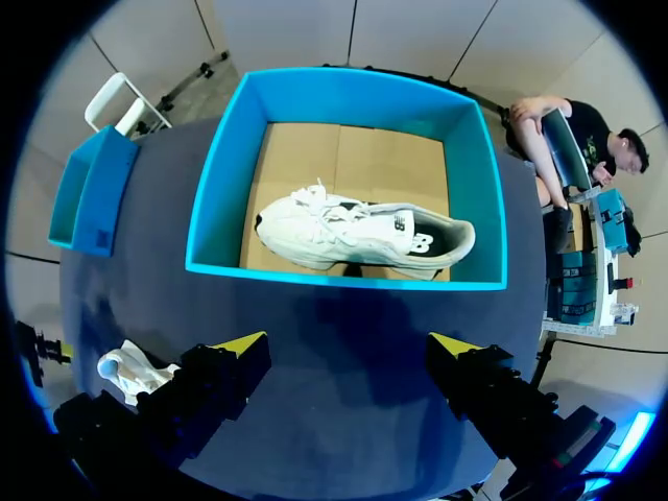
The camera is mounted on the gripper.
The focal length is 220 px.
Depth reading at the point at (366, 261) in inches? No need to be exact. Just the number.

10

The point at (209, 321) closer than 20 inches to the lens? Write 1 for yes and 0 for no.

1

hey which is further back, the point at (280, 379) or the point at (444, 87)

point at (444, 87)

Guess how far the point at (169, 240) is from the lens. Measure in inches. No need to be exact. Just the number.

13

Tell me how far it is between the point at (366, 261) and the point at (444, 87). Measure in inches. No need to be exact. Just the number.

76

